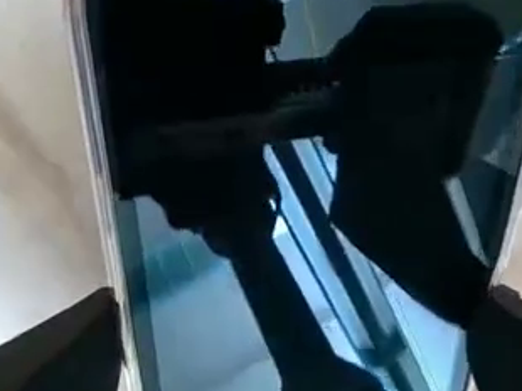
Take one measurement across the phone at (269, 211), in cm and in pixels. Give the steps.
Physical size ≈ 7.5 cm
Opposite edges: (102, 215), (518, 207)
Size in pixels = √((518 − 102)² + (215 − 207)²) = 416 px
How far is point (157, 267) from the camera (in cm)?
9.8
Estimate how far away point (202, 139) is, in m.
0.087
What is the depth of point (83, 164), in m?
0.099
